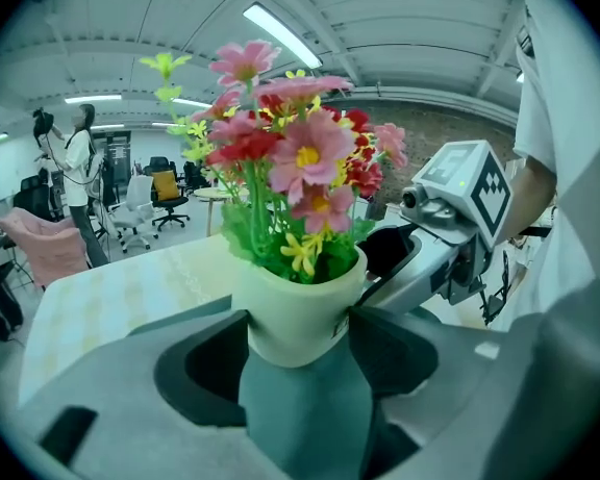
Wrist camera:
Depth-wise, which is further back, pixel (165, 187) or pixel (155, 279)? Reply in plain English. Depth comparison of pixel (165, 187) and pixel (155, 279): the farther is pixel (165, 187).
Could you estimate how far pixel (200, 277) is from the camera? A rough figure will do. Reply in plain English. The estimated depth of pixel (200, 277) from the camera is 0.2 m.
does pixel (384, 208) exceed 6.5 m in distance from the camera no
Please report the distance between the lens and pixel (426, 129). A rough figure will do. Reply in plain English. Along the camera's viewing axis, pixel (426, 129) is 1.8 m out.
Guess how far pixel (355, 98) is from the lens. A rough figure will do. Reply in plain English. The distance between the lens and pixel (355, 98) is 2.1 m.
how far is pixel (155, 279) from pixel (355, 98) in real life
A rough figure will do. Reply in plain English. The 3D distance between pixel (355, 98) and pixel (155, 279) comes to 3.5 m.
